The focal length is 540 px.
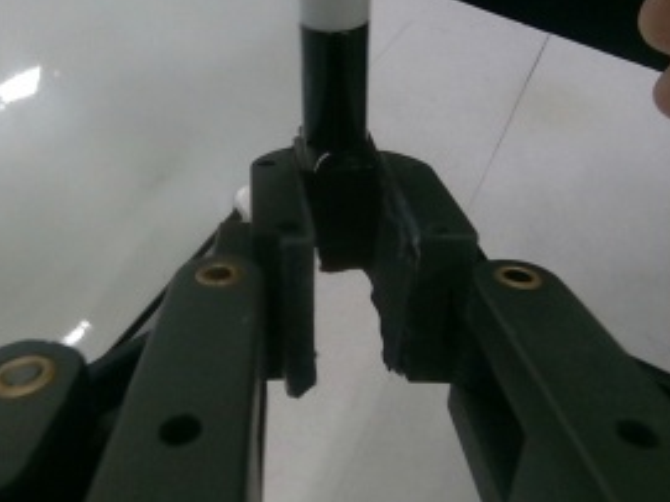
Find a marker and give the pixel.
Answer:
(335, 63)

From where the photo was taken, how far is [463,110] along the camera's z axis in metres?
0.34

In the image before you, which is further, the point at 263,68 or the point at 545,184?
the point at 545,184

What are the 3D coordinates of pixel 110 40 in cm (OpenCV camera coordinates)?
(-7.9, -7.3, 18.2)

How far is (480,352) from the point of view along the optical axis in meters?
0.08

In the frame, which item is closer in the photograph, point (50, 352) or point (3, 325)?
point (50, 352)

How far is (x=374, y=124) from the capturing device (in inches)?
12.43

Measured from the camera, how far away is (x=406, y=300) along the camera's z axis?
0.296 feet

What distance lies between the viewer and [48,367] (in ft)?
0.20

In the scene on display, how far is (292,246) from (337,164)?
28 mm

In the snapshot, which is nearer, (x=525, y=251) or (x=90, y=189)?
(x=90, y=189)

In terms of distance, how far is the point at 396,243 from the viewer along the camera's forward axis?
96 mm

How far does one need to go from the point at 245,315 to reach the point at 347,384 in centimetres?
14.4

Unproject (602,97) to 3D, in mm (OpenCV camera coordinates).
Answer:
(188, -109, 389)

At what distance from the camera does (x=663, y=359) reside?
246 millimetres

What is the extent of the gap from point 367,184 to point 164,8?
0.469 ft

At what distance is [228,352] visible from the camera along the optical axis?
2.50 inches

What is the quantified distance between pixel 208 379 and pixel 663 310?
26.8cm
